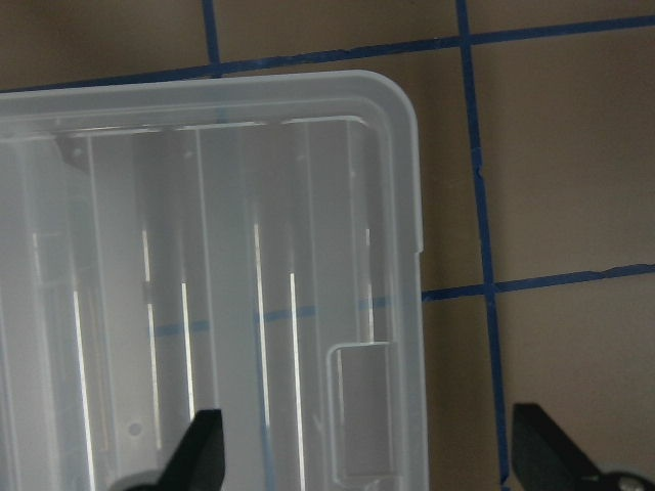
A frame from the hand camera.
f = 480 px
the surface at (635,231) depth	46.6 cm
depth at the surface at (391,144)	26.2 cm
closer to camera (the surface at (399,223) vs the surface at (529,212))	the surface at (399,223)
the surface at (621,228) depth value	46.6 cm
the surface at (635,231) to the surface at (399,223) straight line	32.9 cm
